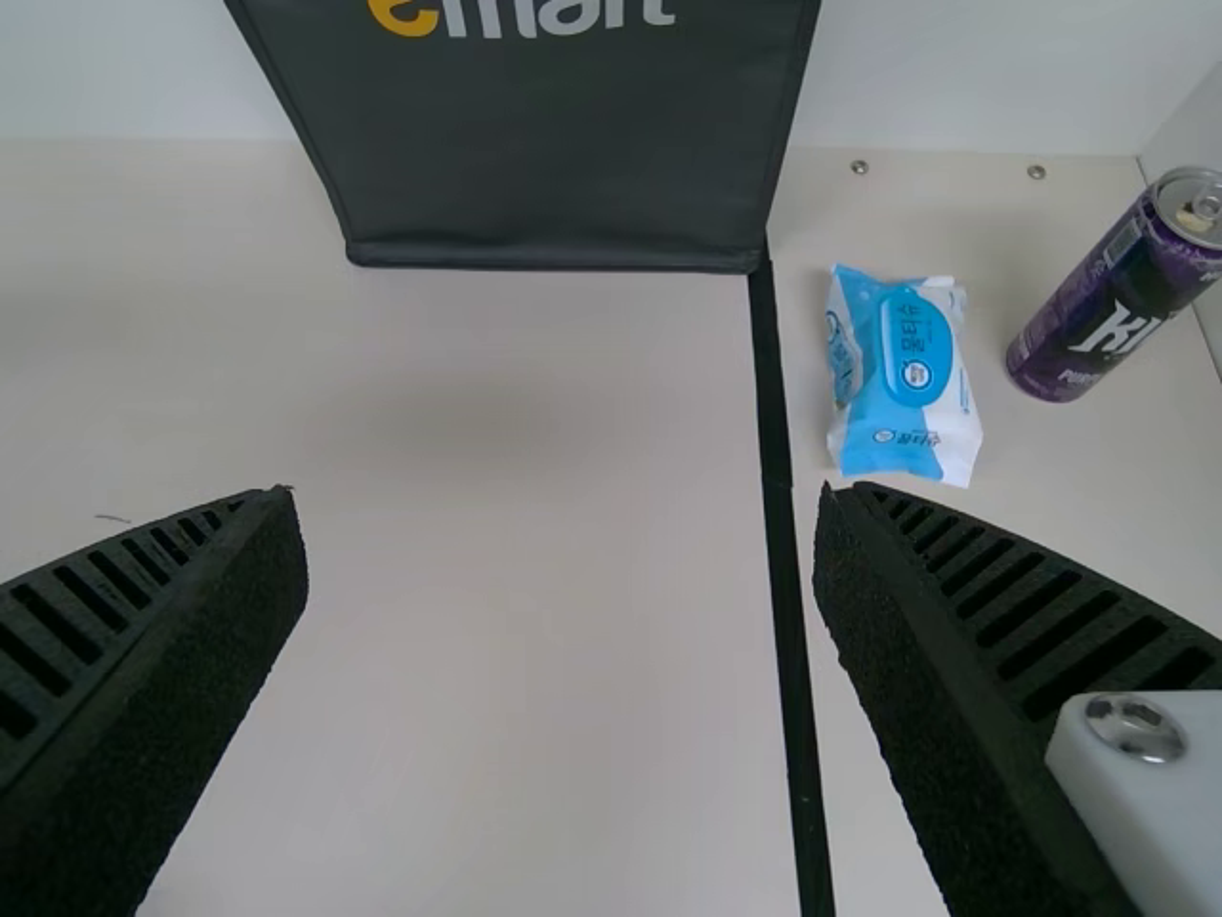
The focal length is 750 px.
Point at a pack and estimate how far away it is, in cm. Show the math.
Pixel: (905, 409)
Edges: (901, 282), (904, 471)
Size in pixels = √((904 - 901)² + (471 - 282)²) = 189 px
Real size ≈ 11.8 cm
Distance = focal length · real size / size in pixels = 750 · 11.8 / 189 = 46.8 cm
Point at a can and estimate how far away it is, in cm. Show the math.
Pixel: (1156, 258)
Edges: (1091, 250), (1164, 323)
Size in pixels = √((1164 - 1091)² + (323 - 250)²) = 103 px
Real size ≈ 5.5 cm
Distance = focal length · real size / size in pixels = 750 · 5.5 / 103 = 40.0 cm
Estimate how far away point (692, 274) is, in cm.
53.5
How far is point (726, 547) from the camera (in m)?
0.450
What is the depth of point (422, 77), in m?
0.396
